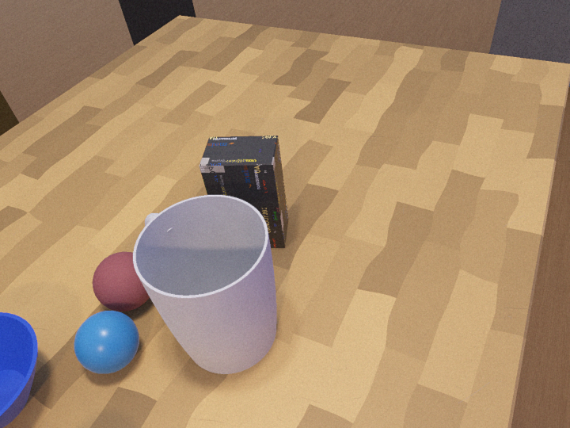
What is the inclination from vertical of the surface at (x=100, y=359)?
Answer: 26°
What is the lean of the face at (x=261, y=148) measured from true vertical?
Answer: 90°
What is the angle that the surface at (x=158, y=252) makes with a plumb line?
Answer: 1°
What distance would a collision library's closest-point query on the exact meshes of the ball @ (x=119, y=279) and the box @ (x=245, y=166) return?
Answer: 0.057 m
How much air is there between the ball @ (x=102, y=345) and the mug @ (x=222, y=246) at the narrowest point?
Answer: 0.024 m
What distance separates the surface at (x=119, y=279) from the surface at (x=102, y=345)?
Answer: 0.048 m
